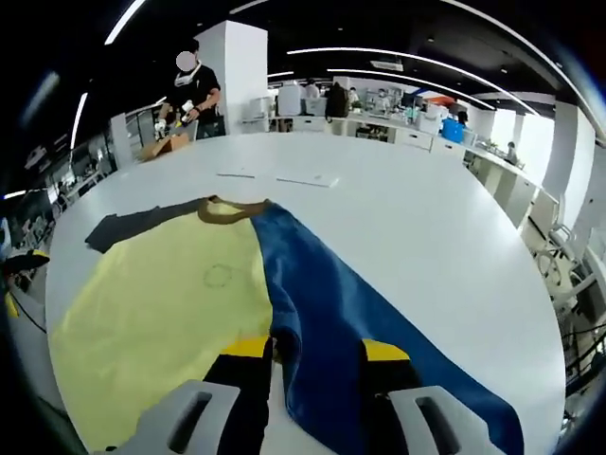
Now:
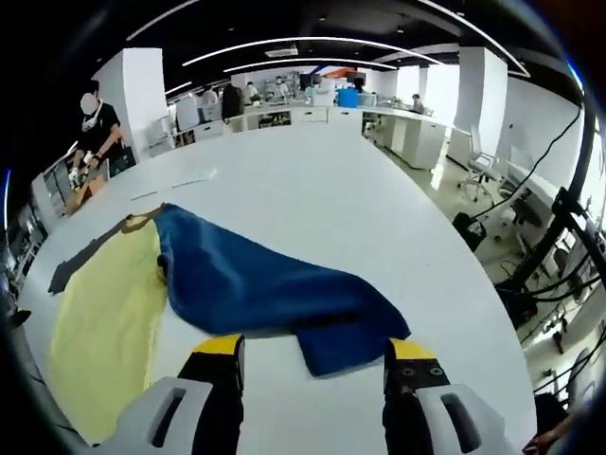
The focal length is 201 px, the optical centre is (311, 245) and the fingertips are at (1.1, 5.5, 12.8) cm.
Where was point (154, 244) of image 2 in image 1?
[255, 266]
